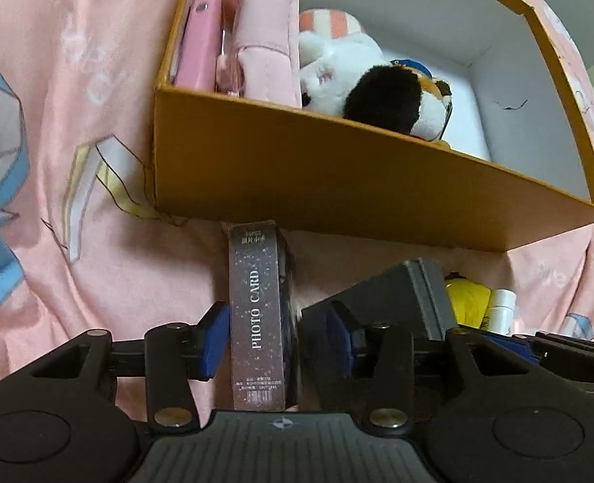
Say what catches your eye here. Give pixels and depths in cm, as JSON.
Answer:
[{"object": "plush cat", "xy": [368, 83], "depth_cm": 14.5}, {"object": "orange box", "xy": [329, 176], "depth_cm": 15.9}, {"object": "pink pouch", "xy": [271, 39], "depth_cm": 15.4}, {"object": "pink flat case", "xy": [200, 39], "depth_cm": 15.2}, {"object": "pink printed cloth", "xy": [35, 44], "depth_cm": 12.2}]

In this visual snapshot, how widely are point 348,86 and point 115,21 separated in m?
0.137

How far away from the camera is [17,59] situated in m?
0.110

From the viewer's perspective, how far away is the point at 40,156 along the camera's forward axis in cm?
14.8

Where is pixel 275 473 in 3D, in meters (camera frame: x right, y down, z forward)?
(-0.003, 0.035, 0.047)

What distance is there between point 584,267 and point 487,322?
0.606 ft

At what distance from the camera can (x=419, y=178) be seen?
16.0cm

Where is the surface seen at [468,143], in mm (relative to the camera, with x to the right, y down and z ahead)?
(165, -92, 315)

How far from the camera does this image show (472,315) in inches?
9.79

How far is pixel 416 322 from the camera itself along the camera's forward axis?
0.442 feet

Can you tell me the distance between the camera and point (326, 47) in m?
0.172

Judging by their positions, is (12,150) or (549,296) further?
(549,296)

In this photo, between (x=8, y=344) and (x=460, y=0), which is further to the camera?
(x=460, y=0)

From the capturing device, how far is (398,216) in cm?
20.8

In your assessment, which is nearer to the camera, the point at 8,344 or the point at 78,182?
the point at 8,344

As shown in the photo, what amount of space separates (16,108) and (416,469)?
7.08 inches

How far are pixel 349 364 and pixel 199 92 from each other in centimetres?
9.6

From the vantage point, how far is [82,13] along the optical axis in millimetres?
153
